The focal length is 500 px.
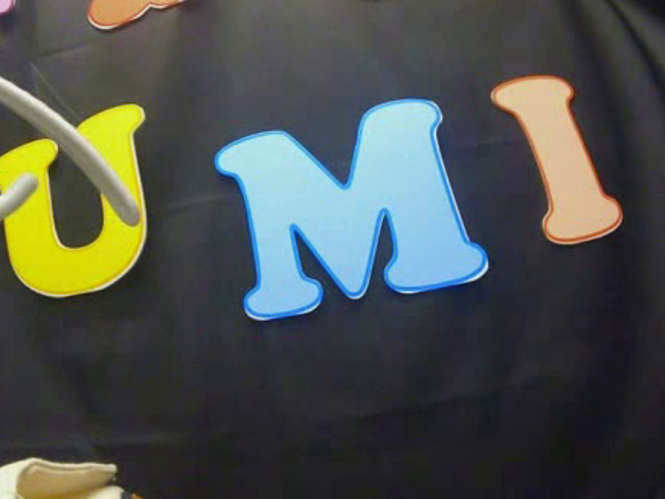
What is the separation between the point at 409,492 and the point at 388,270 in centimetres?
35.9

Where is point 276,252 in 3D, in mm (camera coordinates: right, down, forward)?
(-77, 5, 673)

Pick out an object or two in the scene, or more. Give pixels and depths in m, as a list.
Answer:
- black cloth booth wall [356, 447]: 0.641 m

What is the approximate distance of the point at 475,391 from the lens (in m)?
0.660

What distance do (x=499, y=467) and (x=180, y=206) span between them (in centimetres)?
65.5

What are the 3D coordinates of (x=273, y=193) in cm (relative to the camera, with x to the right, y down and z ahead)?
(-8.0, -8.9, 68.6)

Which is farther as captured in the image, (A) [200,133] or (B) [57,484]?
(A) [200,133]

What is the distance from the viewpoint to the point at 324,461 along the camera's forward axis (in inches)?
25.02

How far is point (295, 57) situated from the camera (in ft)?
2.366

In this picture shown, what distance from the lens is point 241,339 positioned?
65.3 centimetres

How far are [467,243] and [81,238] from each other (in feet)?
1.872

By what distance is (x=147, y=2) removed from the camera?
0.737 metres

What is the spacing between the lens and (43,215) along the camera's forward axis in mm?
664

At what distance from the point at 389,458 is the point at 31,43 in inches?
39.62

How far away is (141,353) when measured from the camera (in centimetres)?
64.0

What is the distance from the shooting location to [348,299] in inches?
26.31

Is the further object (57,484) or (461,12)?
(461,12)
